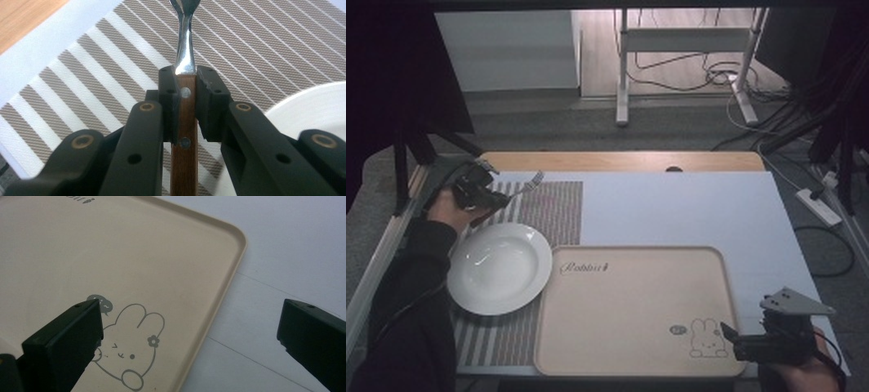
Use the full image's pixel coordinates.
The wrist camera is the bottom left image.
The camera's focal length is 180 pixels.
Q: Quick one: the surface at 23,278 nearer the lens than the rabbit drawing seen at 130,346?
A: No
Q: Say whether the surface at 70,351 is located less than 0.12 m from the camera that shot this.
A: Yes
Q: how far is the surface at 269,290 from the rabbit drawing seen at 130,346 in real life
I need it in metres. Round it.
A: 0.17 m
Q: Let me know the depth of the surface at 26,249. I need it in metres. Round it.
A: 0.23 m
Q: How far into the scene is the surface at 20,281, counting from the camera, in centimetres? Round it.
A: 20 cm
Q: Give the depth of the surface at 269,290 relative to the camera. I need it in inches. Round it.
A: 8 in
